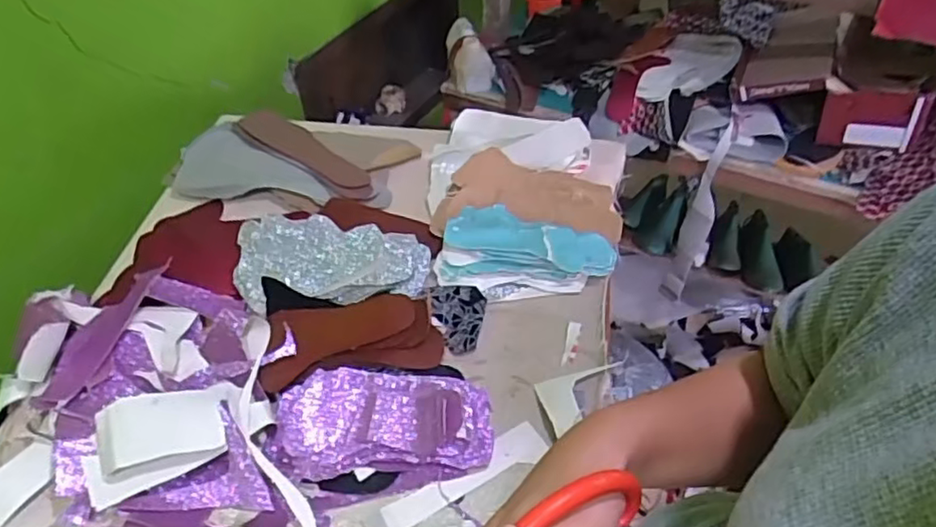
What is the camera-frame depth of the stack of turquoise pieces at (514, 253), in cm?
76.7
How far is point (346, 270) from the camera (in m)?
0.74
